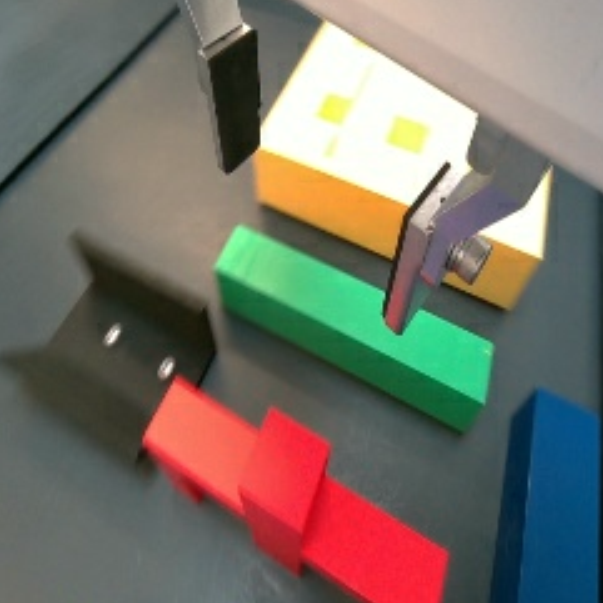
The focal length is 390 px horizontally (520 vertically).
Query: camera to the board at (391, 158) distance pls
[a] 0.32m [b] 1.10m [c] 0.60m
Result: [a]
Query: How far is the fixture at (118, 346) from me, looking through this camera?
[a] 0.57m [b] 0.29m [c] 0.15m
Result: [b]
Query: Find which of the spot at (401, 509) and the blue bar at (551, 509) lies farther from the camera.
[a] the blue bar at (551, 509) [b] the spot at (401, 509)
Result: [b]
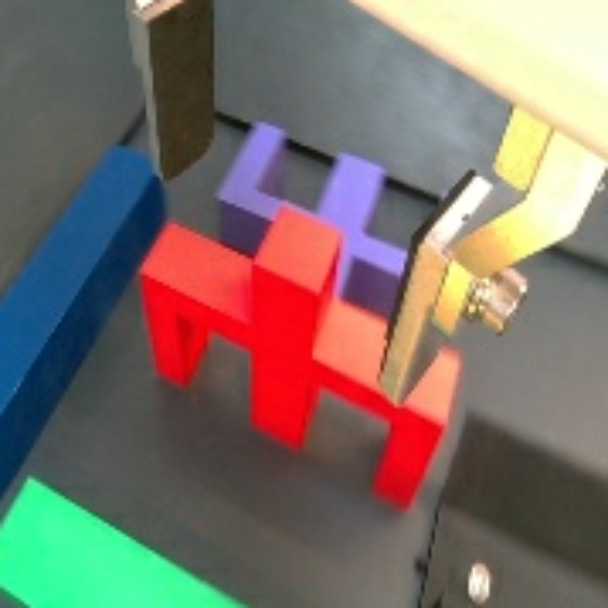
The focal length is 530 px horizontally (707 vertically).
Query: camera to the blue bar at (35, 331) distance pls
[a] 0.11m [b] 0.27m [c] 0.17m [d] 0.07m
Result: [b]
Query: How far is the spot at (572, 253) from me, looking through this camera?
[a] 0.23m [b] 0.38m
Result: [b]
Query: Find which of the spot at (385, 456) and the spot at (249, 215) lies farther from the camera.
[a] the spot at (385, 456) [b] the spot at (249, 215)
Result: [b]
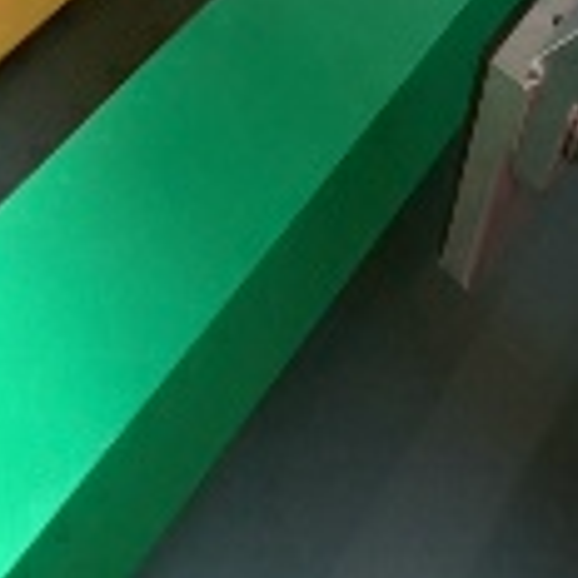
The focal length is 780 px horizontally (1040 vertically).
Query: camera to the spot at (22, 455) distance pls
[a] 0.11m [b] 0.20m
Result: [a]
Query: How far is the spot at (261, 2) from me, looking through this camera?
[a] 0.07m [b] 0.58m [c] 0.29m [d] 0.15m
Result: [d]
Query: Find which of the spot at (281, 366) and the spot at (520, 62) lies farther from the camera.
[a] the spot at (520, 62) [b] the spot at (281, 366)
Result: [b]
